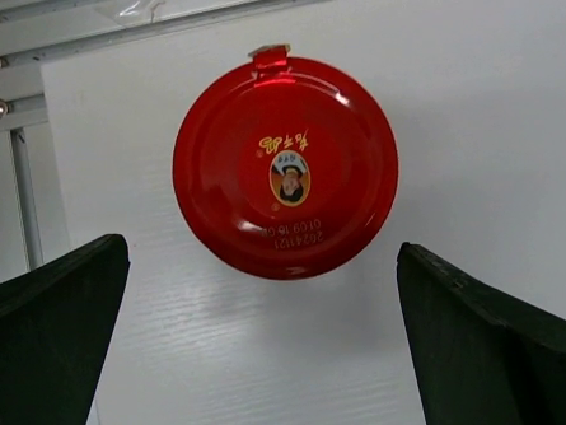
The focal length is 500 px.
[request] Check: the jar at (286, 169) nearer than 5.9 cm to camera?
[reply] No.
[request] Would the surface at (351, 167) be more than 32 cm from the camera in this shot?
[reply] No.
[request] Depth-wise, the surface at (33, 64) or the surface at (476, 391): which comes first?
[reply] The surface at (476, 391).
